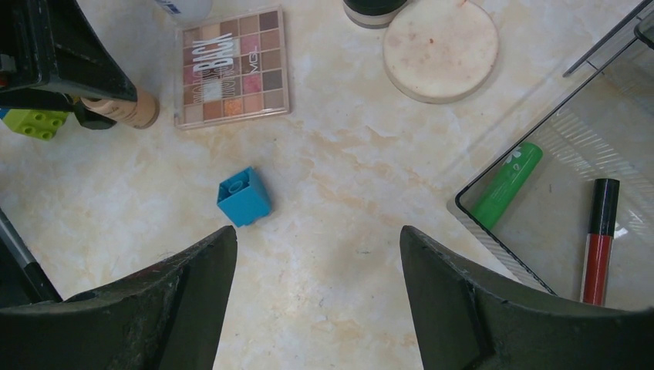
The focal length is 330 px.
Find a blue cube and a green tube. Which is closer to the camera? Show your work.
Blue cube: pixel (244, 200), depth ≈ 25.8 cm
Green tube: pixel (520, 162), depth ≈ 22.9 cm
Compare the depths: 22.9 < 25.8
Closer to the camera: green tube
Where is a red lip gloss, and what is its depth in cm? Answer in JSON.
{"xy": [607, 185], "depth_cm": 22.0}
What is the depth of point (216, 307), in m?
0.12
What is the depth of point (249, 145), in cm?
29.2
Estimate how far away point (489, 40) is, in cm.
25.4
